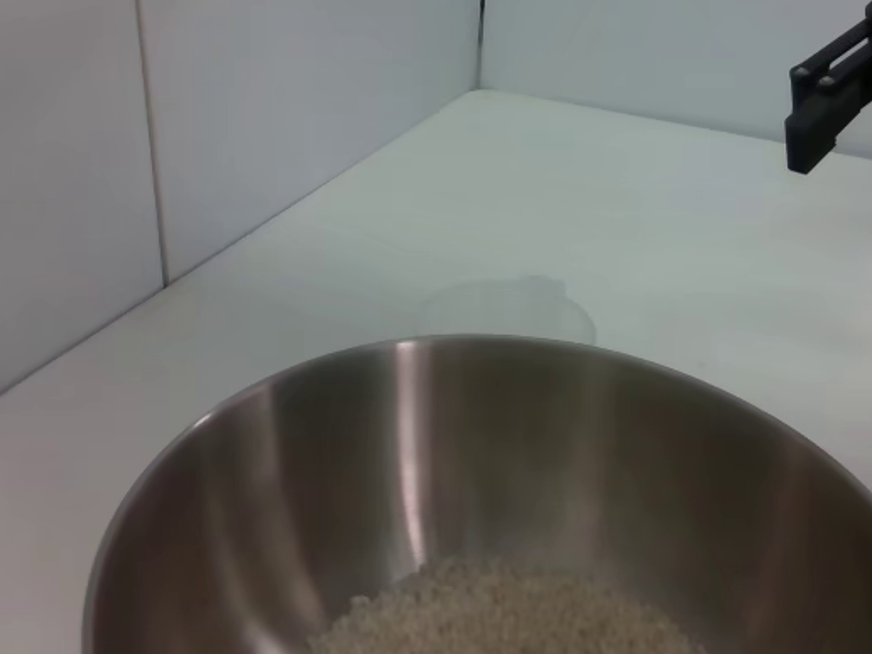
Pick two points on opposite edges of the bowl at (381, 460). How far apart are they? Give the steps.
Actual size: about 21.4 cm
Edge pixels: (127, 495), (871, 495)
Size in pixels = 871 - 127 = 744 px
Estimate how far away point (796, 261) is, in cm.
61.1
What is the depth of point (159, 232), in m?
0.56
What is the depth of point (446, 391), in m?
0.38
